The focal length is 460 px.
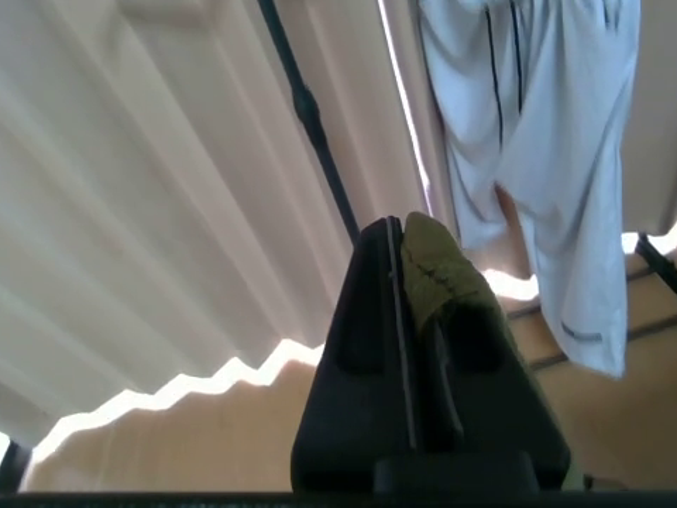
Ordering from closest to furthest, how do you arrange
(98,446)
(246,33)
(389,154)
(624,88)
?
1. (624,88)
2. (246,33)
3. (389,154)
4. (98,446)

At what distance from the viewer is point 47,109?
803 millimetres

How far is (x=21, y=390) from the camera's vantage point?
135.6 centimetres

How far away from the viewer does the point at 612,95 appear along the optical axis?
0.471 metres

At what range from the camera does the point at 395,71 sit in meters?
0.821

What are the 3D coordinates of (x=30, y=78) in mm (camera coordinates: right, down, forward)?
(-496, -284, 767)

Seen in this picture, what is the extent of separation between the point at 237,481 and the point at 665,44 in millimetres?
1413

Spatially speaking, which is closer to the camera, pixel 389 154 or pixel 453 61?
pixel 453 61

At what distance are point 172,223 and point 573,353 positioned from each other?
0.862 m

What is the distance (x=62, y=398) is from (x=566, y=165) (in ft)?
4.939

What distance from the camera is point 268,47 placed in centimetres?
75.1

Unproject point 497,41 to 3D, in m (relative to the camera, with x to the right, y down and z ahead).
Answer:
(0.210, -0.281, 0.591)

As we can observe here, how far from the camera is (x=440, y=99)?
2.722ft

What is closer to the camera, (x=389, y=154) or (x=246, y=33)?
(x=246, y=33)

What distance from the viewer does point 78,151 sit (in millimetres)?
864

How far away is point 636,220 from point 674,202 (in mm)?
97

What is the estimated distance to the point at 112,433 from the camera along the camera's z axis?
147.9cm

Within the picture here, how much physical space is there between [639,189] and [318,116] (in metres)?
0.867

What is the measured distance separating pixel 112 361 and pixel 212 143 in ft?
2.634

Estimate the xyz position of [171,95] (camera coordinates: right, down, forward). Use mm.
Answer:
(-278, -267, 785)

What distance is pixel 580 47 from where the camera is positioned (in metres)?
0.463

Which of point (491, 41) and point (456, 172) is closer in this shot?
point (491, 41)

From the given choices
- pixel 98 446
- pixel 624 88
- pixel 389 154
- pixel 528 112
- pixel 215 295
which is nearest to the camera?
pixel 624 88
